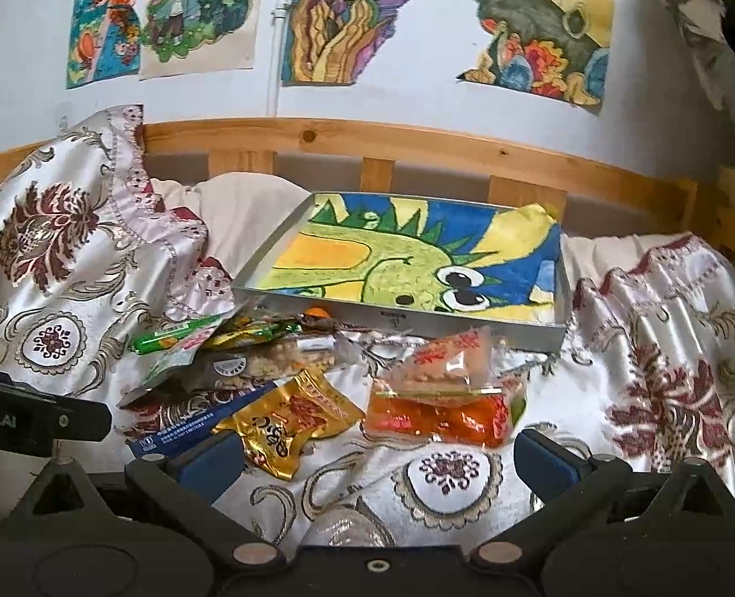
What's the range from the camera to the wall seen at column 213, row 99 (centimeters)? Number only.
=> 64.8
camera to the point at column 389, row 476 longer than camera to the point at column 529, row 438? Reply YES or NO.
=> YES.
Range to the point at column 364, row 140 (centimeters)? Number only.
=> 57.4
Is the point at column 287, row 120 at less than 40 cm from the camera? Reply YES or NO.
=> NO.
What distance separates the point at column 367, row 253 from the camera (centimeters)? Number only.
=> 53.0
